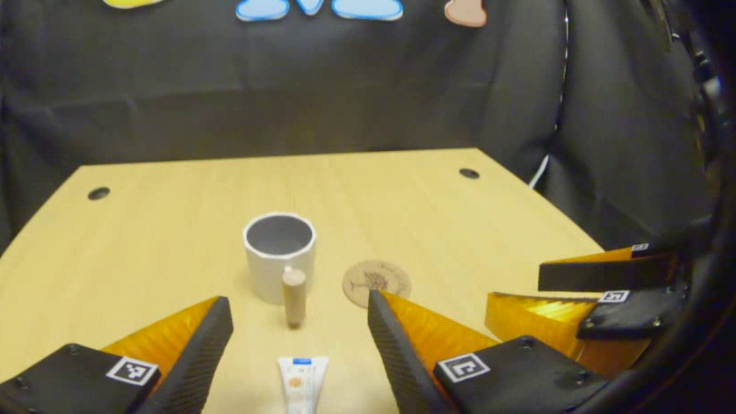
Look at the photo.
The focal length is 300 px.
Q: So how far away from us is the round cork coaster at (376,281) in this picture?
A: 398 mm
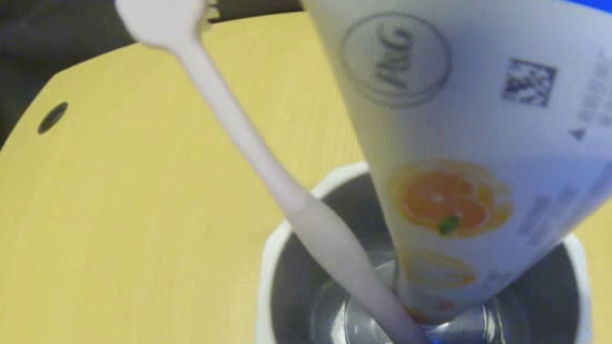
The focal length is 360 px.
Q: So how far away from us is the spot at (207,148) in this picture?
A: 315 mm
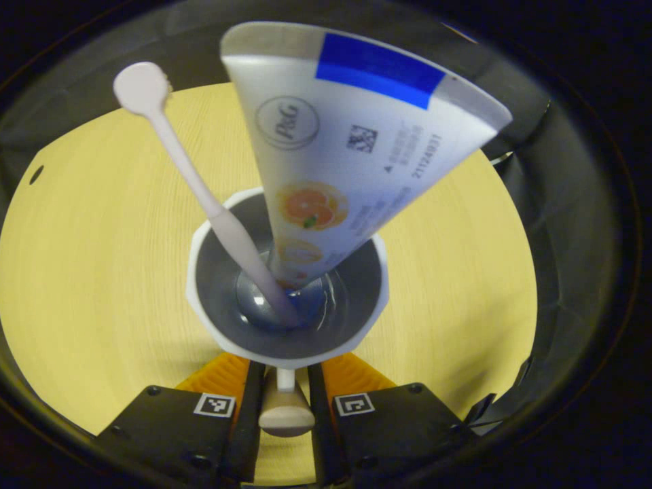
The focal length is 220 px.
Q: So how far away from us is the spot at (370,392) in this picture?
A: 74 mm
